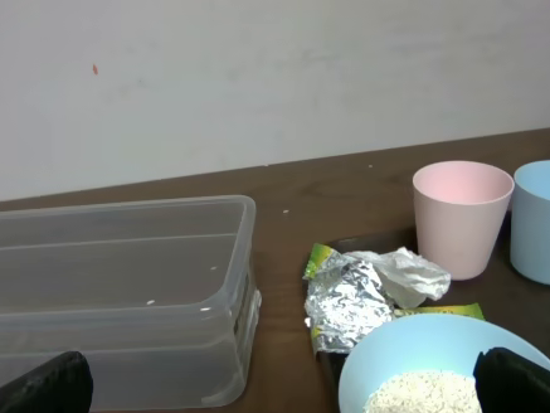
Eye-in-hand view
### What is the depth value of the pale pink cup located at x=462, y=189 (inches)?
14.0 in

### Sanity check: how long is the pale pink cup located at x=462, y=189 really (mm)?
100 mm

